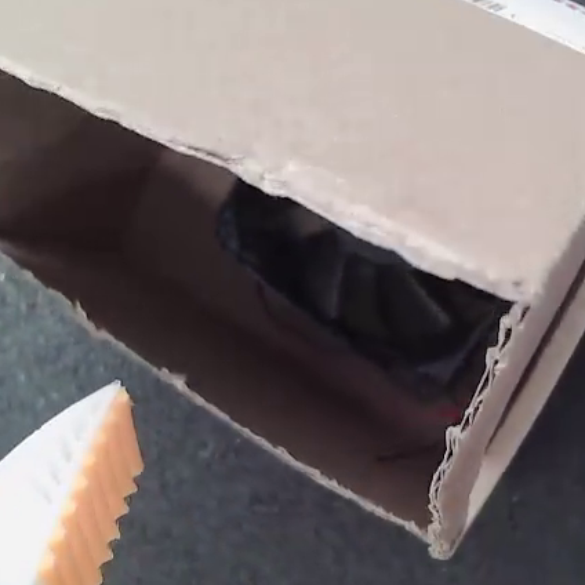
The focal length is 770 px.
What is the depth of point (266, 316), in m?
0.264
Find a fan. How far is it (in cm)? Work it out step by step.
Pixel: (414, 322)
Opposite edges: (218, 232), (473, 352)
Span in the image = √((473 - 218)² + (352 - 232)²) = 282 px
True span ≈ 8.8 cm
Depth = focal length · true span / span in the image = 770 · 8.8 / 282 = 24.0 cm
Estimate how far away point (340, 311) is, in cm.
23.5
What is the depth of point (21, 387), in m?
0.299
